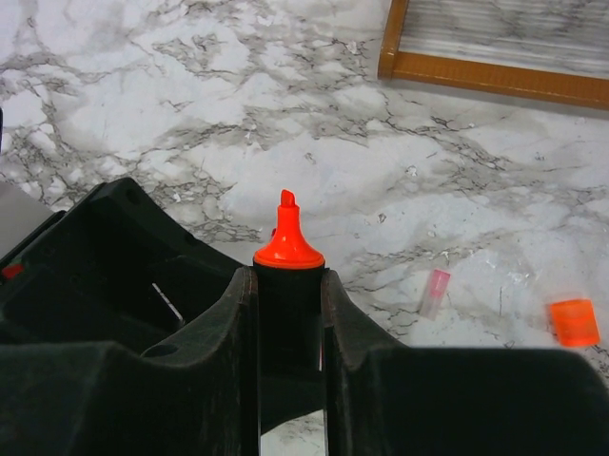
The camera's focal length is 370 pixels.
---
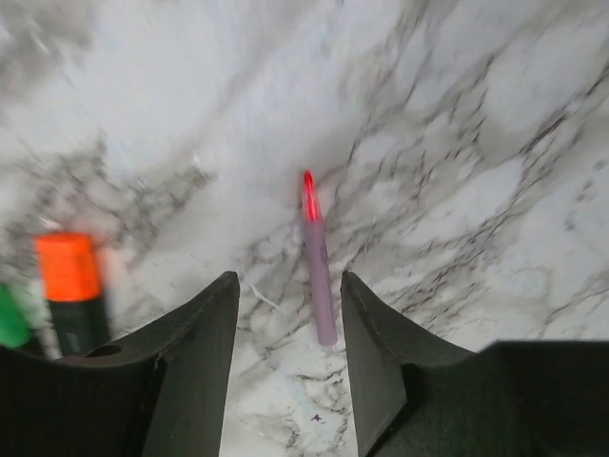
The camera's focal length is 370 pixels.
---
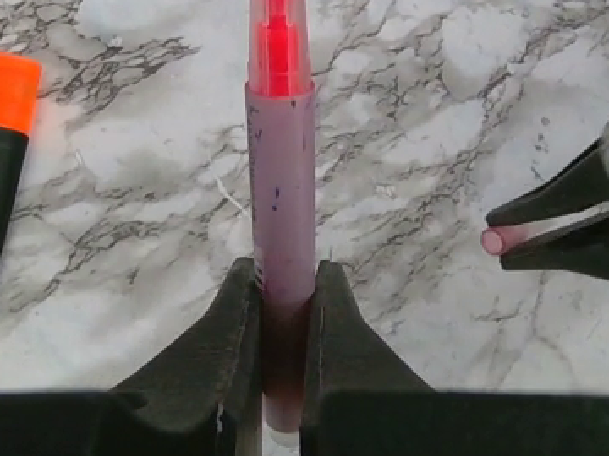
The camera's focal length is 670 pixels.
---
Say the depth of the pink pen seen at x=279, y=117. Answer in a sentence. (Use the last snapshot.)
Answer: The pink pen seen at x=279, y=117 sits 4.0 inches from the camera.
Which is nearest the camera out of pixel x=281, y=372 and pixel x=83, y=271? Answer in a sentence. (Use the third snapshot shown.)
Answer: Looking at pixel x=281, y=372 and pixel x=83, y=271, what sits nearer the lens is pixel x=281, y=372.
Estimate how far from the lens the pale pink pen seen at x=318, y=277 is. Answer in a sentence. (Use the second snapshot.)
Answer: Along the camera's viewing axis, the pale pink pen seen at x=318, y=277 is 8.4 inches out.
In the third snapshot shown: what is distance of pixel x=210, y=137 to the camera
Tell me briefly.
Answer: The z-distance from the camera to pixel x=210, y=137 is 12.3 inches.
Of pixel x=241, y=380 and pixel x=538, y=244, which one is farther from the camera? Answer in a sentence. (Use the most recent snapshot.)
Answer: Comparing pixel x=241, y=380 and pixel x=538, y=244, the more distant object is pixel x=538, y=244.
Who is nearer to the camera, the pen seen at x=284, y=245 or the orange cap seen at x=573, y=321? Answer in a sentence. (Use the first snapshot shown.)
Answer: Between the pen seen at x=284, y=245 and the orange cap seen at x=573, y=321, the one that comes first in depth is the pen.
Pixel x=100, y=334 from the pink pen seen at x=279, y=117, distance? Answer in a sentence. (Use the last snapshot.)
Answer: The distance of pixel x=100, y=334 from the pink pen seen at x=279, y=117 is about 7.9 inches.
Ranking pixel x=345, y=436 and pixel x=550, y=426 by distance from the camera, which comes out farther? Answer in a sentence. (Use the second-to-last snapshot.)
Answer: Ranking pixel x=345, y=436 and pixel x=550, y=426 by depth, the farther comes out as pixel x=345, y=436.
